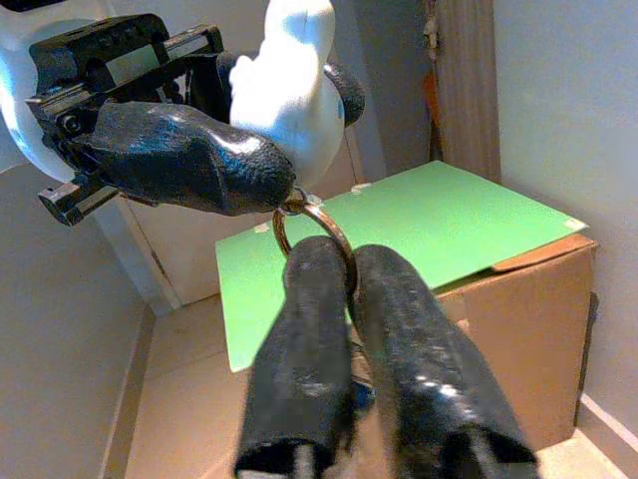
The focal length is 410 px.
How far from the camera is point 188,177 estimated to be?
101 mm

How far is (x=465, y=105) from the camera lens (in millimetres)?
959

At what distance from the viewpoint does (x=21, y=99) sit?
0.468 feet

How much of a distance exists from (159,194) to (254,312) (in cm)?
57.6

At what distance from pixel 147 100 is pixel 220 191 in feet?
0.250

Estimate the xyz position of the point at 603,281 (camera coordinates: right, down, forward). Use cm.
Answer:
(50.0, 7.8, 68.2)

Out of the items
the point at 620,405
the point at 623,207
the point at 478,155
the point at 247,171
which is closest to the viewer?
the point at 247,171

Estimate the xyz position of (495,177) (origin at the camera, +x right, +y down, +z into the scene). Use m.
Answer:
(0.418, -0.137, 0.915)

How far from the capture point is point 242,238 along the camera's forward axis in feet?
2.977

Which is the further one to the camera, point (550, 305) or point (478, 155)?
point (478, 155)

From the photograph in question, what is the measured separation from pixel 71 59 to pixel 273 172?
8.4 cm

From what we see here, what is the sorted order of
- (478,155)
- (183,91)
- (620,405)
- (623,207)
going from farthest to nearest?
(478,155) > (620,405) > (623,207) > (183,91)

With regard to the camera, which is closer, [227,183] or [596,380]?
[227,183]

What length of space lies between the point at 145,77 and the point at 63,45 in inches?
1.03

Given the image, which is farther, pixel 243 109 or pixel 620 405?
pixel 620 405

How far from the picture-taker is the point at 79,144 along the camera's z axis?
125 mm

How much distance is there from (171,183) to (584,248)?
689 mm

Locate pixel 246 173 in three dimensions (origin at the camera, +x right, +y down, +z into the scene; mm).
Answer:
(-16, -15, 95)

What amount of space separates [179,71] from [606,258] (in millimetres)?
748

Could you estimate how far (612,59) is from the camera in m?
0.539

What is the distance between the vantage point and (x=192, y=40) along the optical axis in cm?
16.2

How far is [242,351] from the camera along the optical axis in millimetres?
600

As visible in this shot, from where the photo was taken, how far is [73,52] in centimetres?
12.5
